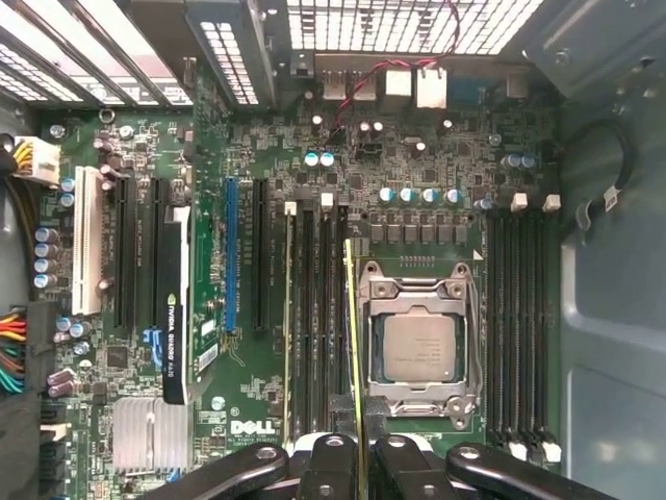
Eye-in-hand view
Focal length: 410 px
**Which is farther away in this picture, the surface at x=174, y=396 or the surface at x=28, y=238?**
The surface at x=28, y=238.

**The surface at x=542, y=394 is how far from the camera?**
Roughly 25.3 centimeters.

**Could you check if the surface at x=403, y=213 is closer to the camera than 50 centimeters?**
Yes.

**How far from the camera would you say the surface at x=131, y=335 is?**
Roughly 24.9 centimeters.

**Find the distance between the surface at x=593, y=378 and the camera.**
Roughly 22.8 centimeters.

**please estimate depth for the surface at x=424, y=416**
Roughly 24.9 centimeters.

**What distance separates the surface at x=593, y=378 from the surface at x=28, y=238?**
Roughly 33.7 centimeters.

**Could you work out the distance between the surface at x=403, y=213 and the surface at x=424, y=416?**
Roughly 12.4 centimeters.

